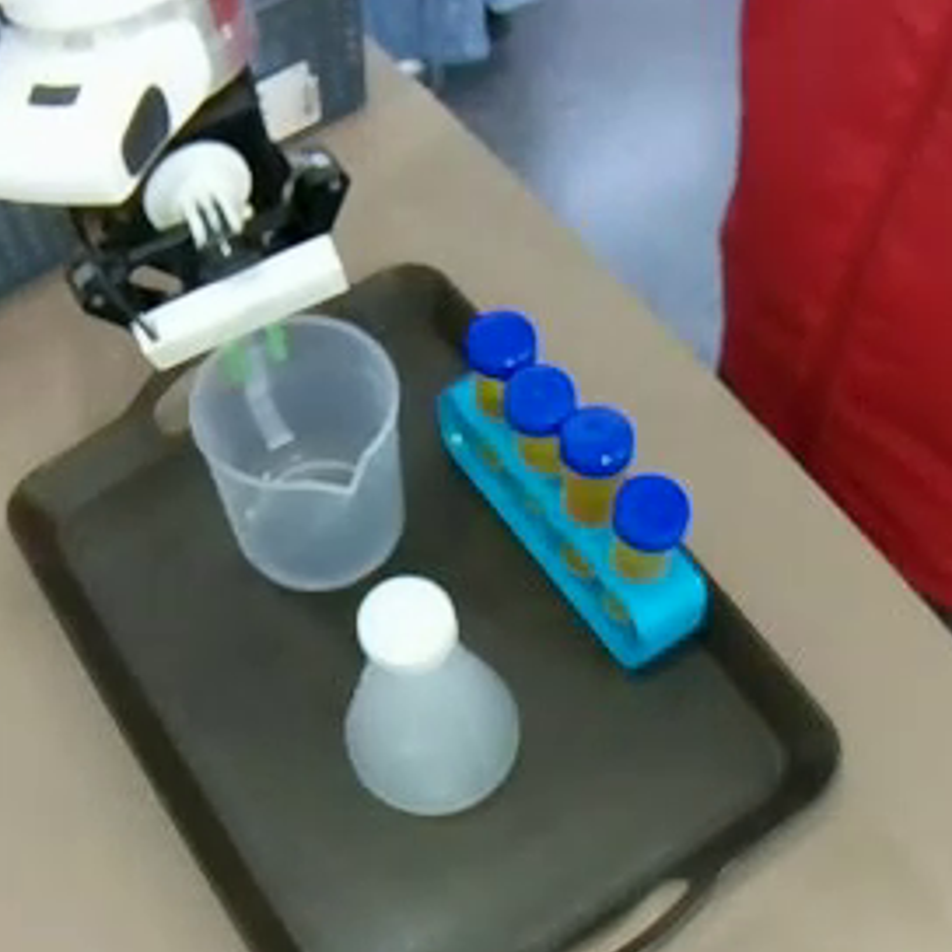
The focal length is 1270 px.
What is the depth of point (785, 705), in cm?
60.1
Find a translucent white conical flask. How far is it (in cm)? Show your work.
Location: (435, 708)
Edges: (355, 696), (512, 696)
Apparent size = 512 - 355 = 157 px
True size ≈ 7.2 cm
Distance from the camera = focal length · true size / apparent size = 1270 · 7.2 / 157 = 58.2 cm
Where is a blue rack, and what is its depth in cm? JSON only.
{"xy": [645, 617], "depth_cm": 58.9}
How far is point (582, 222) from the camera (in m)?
1.95
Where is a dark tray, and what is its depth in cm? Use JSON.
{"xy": [404, 936], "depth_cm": 58.5}
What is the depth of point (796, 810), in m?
0.58
